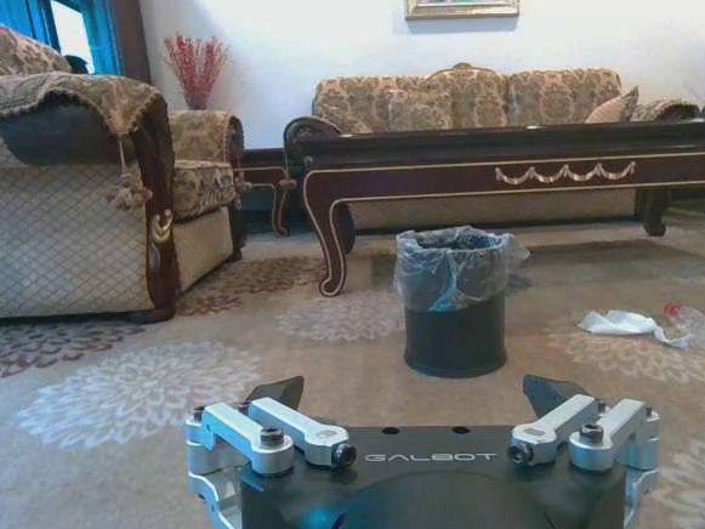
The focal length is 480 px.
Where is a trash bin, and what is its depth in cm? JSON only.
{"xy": [452, 274], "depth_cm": 91.4}
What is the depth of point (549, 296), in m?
1.478
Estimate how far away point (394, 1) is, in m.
3.295
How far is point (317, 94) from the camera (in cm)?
316.0
